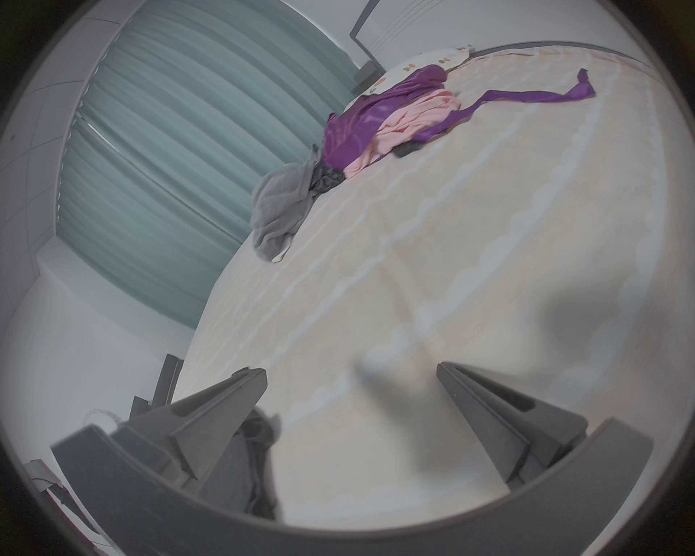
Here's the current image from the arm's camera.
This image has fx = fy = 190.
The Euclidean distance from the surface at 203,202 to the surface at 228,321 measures 1405 mm.
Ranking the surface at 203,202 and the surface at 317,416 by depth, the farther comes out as the surface at 203,202.
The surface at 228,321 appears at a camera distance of 416 mm.
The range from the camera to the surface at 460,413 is 67 mm.
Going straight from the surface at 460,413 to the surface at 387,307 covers 79 mm.
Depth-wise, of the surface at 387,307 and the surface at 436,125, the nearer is the surface at 387,307.
